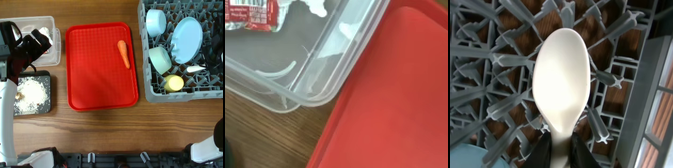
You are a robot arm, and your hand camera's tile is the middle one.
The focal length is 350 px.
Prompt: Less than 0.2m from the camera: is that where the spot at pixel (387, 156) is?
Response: no

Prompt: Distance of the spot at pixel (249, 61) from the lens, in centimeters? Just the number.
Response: 32.2

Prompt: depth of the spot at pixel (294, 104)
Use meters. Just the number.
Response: 0.335

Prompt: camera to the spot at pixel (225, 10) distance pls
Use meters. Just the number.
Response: 0.298

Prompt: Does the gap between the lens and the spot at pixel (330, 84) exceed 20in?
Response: no

